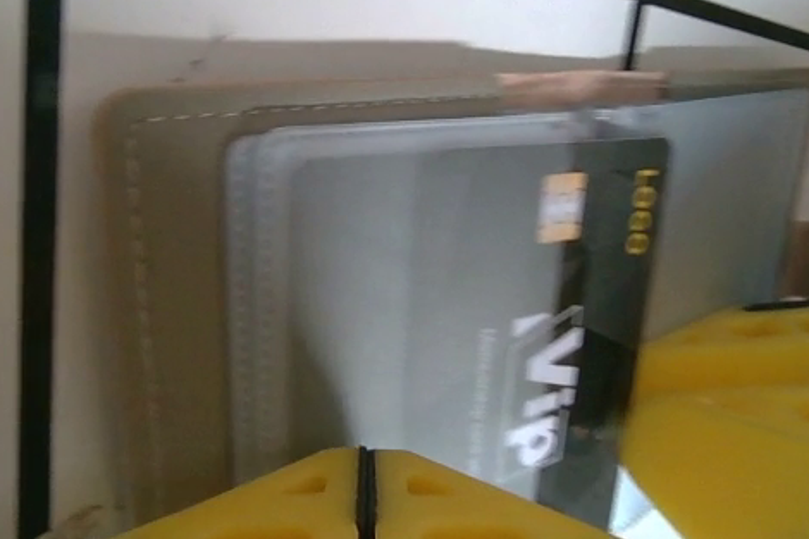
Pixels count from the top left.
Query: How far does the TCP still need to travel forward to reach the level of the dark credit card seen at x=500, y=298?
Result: roughly 22 mm
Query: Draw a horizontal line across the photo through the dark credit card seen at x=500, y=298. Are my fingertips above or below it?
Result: below
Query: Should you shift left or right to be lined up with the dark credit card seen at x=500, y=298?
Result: right
